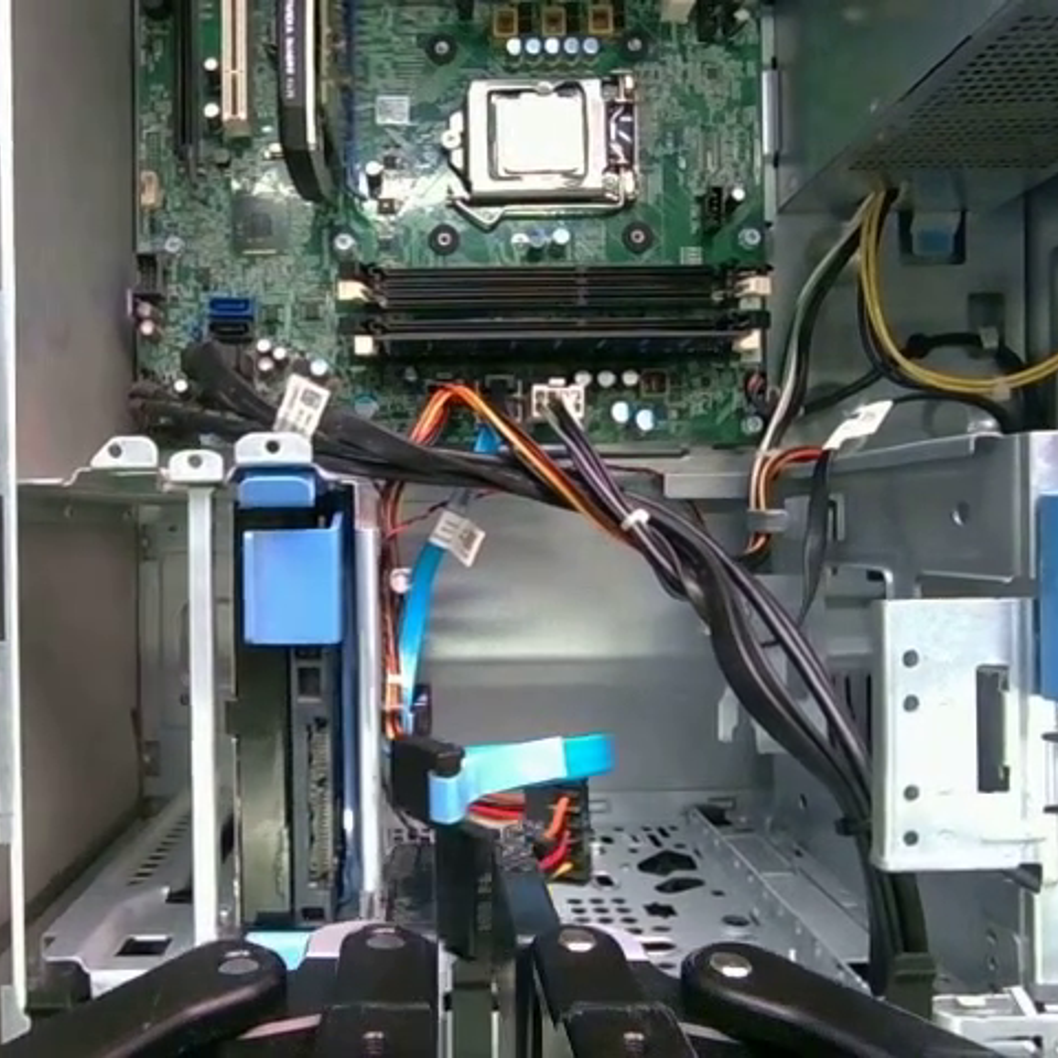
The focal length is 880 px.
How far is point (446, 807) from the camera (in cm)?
14.9
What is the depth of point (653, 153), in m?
0.337
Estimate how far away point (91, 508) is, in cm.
29.5
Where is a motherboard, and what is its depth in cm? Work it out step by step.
Pixel: (400, 197)
Opposite edges: (137, 223), (765, 223)
Size in the image = 765 - 137 = 628 px
True size: about 24.4 cm
Depth = focal length * true size / size in the image = 880 * 24.4 / 628 = 34.2 cm
